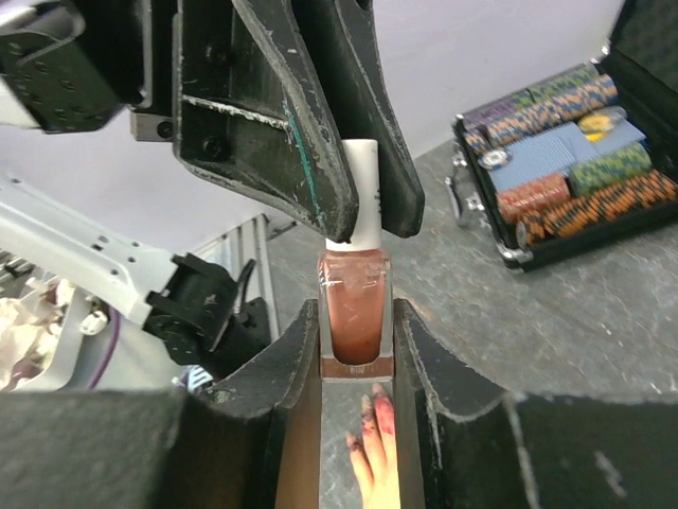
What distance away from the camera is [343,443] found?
1.348 ft

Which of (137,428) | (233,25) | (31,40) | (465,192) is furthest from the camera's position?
(465,192)

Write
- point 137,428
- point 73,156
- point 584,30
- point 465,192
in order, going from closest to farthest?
point 137,428, point 465,192, point 73,156, point 584,30

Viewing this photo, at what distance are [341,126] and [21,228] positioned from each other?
1.207ft

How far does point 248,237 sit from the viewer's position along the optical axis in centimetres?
74.8

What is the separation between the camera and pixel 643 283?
0.379 meters

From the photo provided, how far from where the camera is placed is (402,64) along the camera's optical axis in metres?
0.684

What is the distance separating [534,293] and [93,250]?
406mm

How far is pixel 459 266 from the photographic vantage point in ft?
1.622

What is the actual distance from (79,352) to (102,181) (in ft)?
0.877

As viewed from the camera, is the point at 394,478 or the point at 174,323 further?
the point at 174,323

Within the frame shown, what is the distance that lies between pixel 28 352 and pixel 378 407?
61.0cm

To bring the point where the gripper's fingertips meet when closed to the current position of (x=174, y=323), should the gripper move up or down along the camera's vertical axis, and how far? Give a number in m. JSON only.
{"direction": "down", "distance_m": 0.047}

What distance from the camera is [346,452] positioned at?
0.404 metres

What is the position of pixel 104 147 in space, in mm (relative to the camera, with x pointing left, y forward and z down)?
(331, 667, -151)

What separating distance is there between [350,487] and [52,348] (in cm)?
56.5

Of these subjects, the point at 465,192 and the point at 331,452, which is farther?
the point at 465,192

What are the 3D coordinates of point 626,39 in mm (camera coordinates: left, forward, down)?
(-359, 546, -268)

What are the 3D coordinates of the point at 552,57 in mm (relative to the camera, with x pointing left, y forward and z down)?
(-350, 727, -322)

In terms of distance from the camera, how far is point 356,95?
0.445 ft

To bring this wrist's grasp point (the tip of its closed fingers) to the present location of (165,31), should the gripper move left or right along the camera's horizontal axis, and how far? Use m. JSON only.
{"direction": "left", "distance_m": 0.066}

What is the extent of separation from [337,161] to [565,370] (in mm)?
329

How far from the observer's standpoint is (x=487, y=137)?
22.95 inches

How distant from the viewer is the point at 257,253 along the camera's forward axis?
2.302ft

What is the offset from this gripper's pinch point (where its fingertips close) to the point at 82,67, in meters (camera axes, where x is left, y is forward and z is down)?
(0.134, 0.083, -0.110)

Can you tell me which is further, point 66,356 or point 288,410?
point 66,356

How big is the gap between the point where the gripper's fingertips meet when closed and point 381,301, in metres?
0.030
